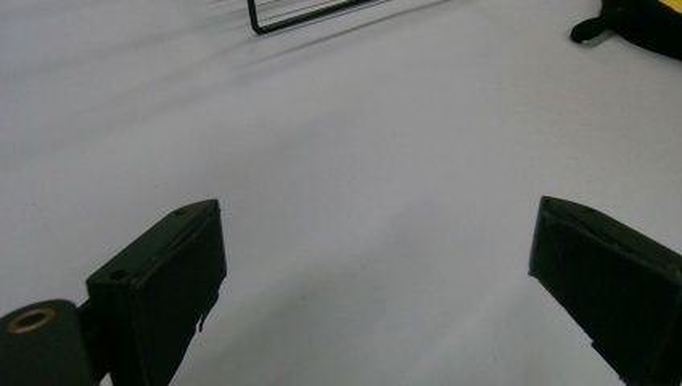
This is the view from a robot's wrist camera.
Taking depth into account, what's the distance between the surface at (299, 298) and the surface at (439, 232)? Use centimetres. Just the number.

6.7

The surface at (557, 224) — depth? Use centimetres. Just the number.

8.2

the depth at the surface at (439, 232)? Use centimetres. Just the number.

15.5

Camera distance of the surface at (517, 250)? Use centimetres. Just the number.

15.3

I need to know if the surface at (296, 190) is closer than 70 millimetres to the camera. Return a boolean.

false

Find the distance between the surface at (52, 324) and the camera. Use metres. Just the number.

0.056

